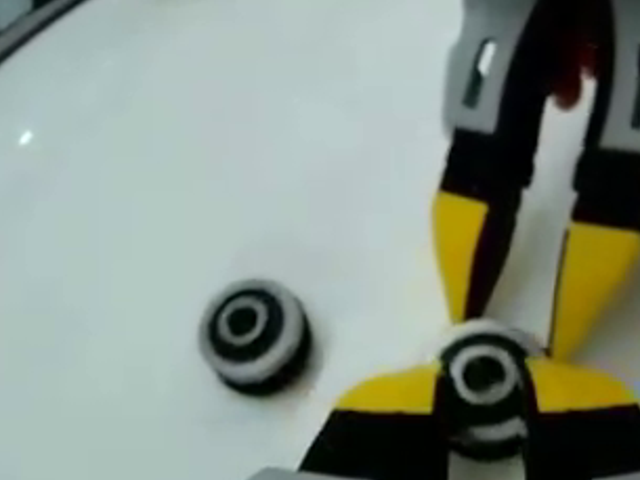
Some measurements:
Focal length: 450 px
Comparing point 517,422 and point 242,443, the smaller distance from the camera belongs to point 517,422.
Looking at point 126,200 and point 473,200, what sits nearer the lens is point 473,200.
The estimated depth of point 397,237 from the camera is 19.1 centimeters.
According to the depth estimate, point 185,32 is 45.9 centimeters from the camera.
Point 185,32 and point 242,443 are 44.6 centimeters apart.
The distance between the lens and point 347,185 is 22.1 centimeters.
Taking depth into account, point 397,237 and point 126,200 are 17.8 centimeters apart.
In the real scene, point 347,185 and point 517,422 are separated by 14.1 centimeters, point to point.
